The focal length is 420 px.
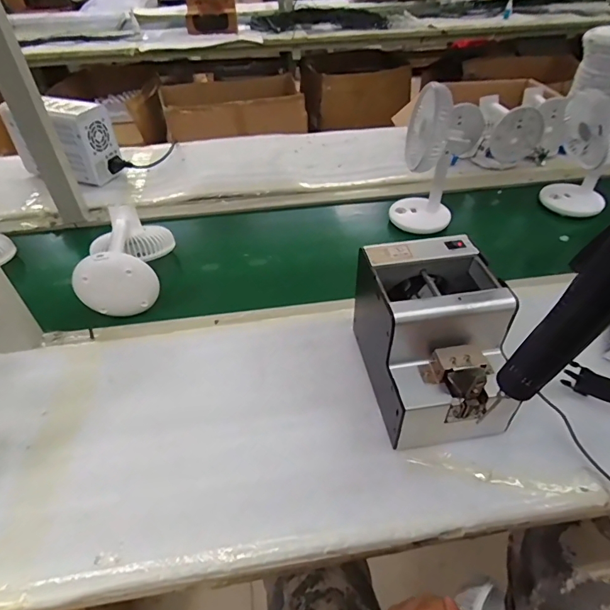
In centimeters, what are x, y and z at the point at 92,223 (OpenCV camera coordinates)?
(-41.4, -15.8, 83.2)

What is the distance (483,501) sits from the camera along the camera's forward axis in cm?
40.8

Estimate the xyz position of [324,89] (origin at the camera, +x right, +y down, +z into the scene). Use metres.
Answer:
(0.109, -1.225, 2.460)

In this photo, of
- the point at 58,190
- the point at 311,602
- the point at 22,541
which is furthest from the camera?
the point at 58,190

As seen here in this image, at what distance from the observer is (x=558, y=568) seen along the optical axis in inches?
20.26

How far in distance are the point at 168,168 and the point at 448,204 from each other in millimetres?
613

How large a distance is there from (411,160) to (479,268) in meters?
0.35

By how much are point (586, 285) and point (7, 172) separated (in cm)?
118.6

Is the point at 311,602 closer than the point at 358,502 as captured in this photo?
No

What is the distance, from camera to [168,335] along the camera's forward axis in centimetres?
59.0

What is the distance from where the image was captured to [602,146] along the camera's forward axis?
754mm

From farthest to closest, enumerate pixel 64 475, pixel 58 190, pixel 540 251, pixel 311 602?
1. pixel 540 251
2. pixel 58 190
3. pixel 311 602
4. pixel 64 475

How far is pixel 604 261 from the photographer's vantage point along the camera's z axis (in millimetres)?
274

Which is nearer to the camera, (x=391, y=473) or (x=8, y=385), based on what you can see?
(x=391, y=473)

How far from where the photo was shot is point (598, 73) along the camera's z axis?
0.97 m

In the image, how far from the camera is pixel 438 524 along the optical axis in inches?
15.46

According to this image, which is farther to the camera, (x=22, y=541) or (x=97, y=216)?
(x=97, y=216)

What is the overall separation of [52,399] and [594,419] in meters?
0.64

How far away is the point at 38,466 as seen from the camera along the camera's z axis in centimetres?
43.9

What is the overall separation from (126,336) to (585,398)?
0.58 meters

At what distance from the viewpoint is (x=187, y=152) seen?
1.03m

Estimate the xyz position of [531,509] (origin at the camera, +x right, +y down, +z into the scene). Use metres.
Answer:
(0.219, 0.198, 0.404)

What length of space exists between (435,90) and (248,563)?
2.203 ft
